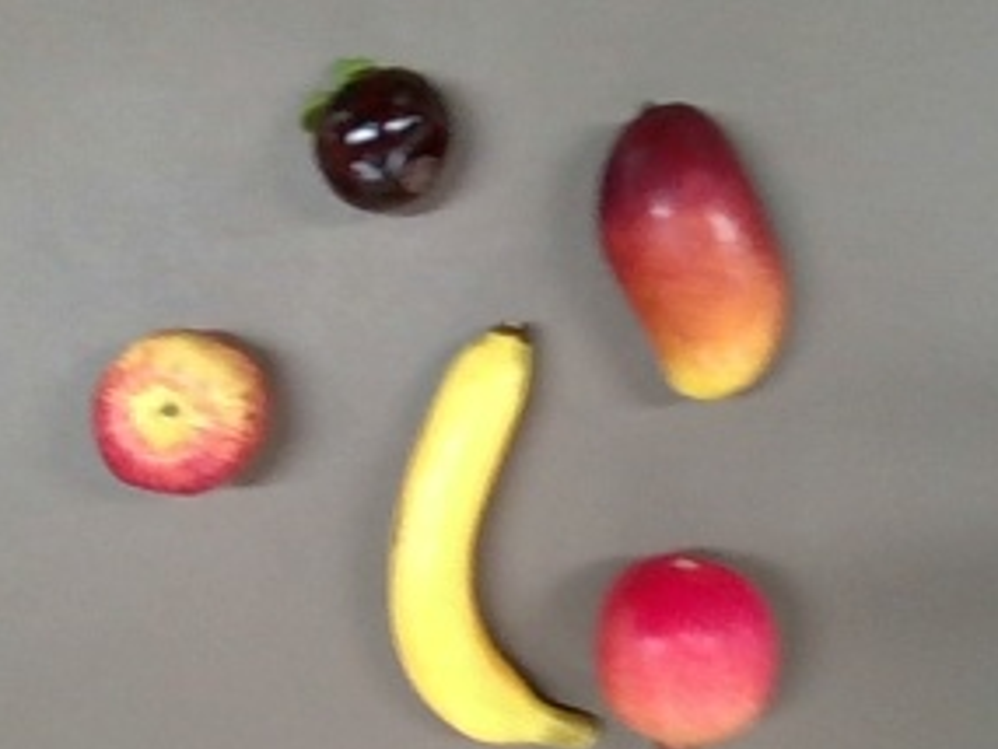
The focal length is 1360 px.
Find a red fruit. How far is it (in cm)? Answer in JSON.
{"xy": [688, 631], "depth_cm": 54.6}
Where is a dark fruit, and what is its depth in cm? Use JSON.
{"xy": [376, 124], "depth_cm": 56.2}
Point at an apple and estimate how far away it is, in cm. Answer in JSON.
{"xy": [183, 404], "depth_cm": 56.7}
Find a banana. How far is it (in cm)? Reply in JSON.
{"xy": [463, 677], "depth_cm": 59.1}
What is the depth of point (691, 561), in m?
0.569
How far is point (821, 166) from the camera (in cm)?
58.5
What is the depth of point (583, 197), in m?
0.600
